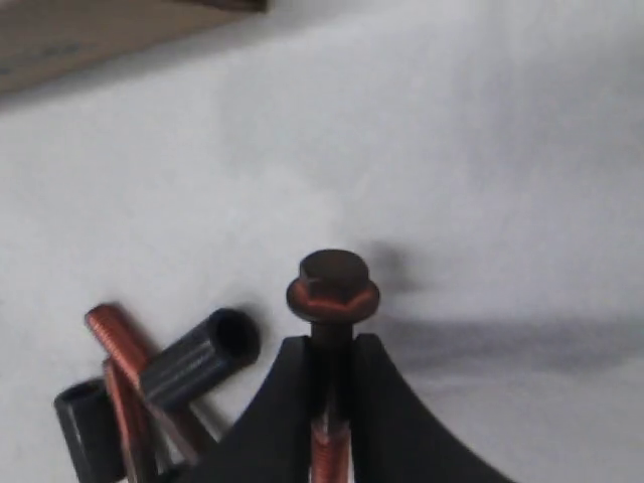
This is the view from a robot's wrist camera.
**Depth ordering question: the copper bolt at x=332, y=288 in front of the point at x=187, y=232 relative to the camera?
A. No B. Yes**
B. Yes

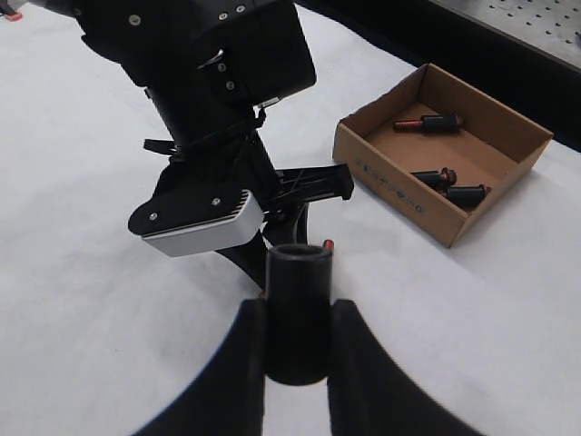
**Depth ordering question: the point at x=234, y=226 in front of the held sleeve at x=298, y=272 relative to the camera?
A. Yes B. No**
B. No

